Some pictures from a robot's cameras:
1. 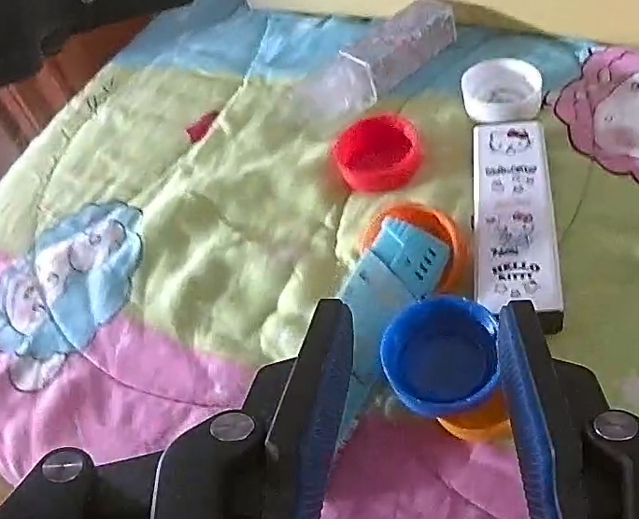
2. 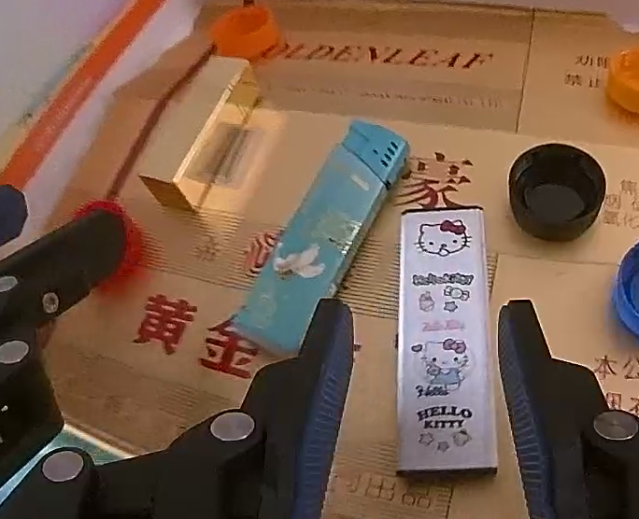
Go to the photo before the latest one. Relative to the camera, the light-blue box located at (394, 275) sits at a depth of 0.159 metres.
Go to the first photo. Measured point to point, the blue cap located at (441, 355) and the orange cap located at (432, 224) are 0.042 metres apart.
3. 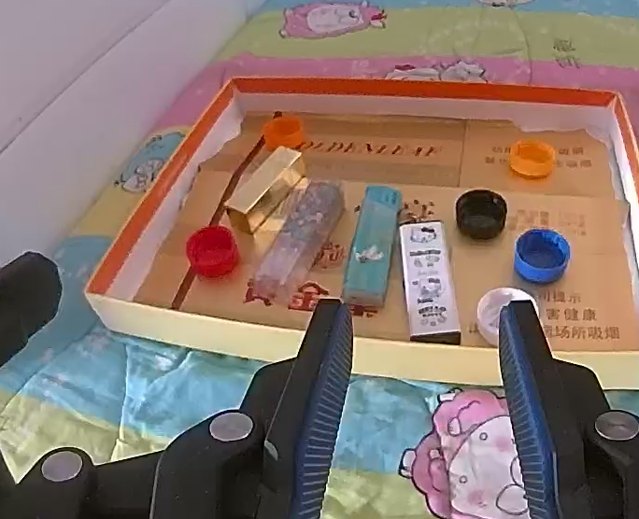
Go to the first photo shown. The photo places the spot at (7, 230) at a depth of 0.251 metres.
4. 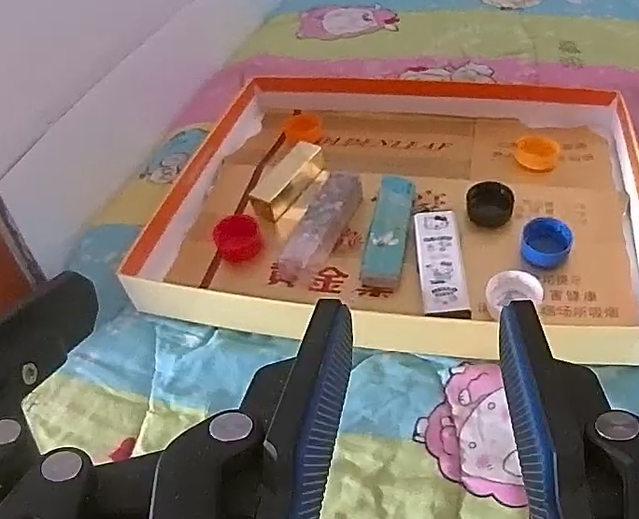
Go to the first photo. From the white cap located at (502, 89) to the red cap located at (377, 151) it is 0.053 metres.
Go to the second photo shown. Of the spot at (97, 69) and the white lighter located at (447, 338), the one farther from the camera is the spot at (97, 69).
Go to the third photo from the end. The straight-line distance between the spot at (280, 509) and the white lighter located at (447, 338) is 0.086 metres.
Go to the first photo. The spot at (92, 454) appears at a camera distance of 0.172 metres.
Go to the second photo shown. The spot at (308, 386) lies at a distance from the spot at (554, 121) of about 0.147 metres.
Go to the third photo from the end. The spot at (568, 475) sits 0.071 metres from the camera.
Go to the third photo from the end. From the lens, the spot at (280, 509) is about 0.074 metres away.
